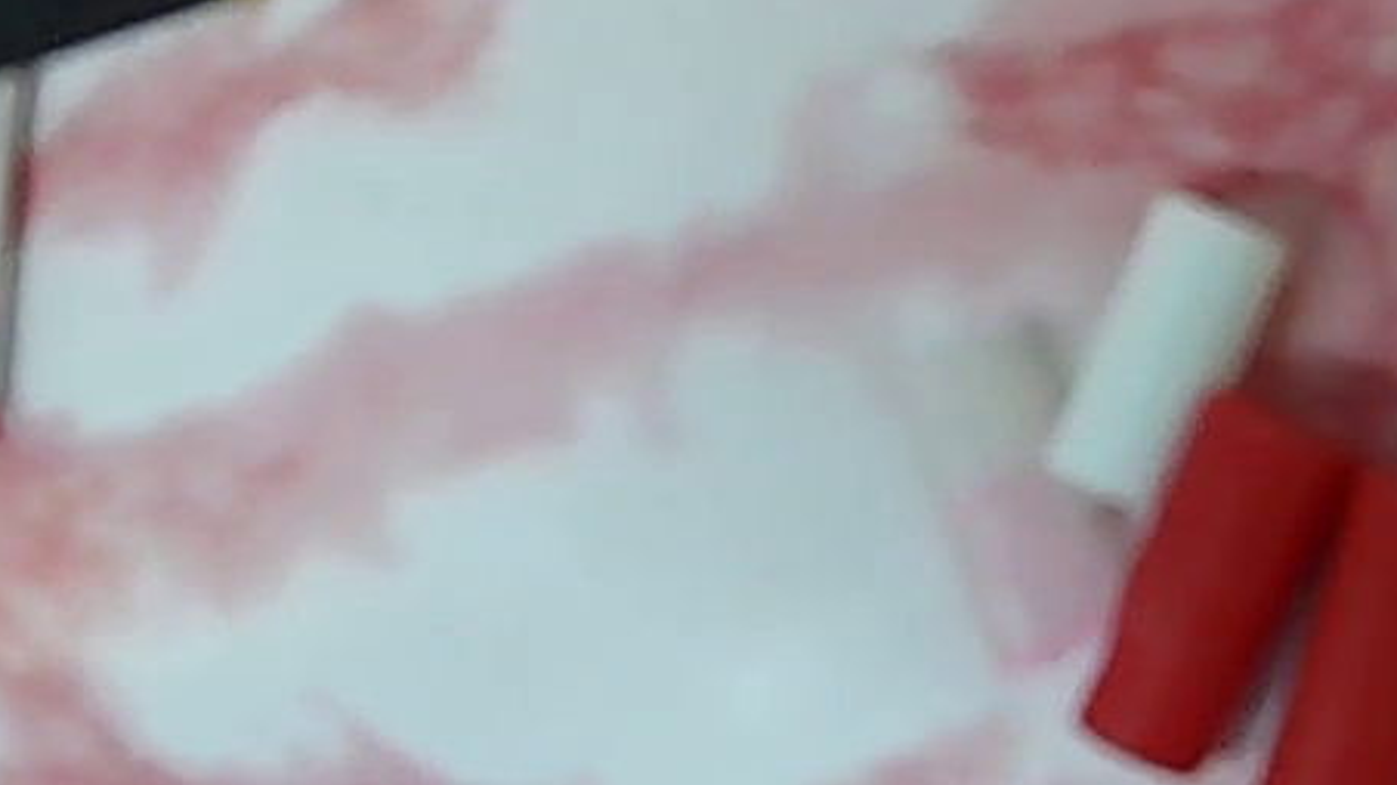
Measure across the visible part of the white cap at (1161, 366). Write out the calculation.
Real size ≈ 3.2 cm
Edge pixels: (1100, 498), (1233, 213)
Size in pixels = √((1233 - 1100)² + (498 - 213)²) = 315 px
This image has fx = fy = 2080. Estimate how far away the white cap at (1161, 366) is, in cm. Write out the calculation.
Distance = focal length · real size / size in pixels = 2080 · 3.2 / 315 = 21.1 cm
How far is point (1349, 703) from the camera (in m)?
0.185
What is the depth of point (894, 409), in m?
0.235
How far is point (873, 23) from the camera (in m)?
0.250
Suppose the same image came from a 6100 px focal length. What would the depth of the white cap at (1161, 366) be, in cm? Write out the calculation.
Distance = focal length · real size / size in pixels = 6100 · 3.2 / 315 = 62.0 cm
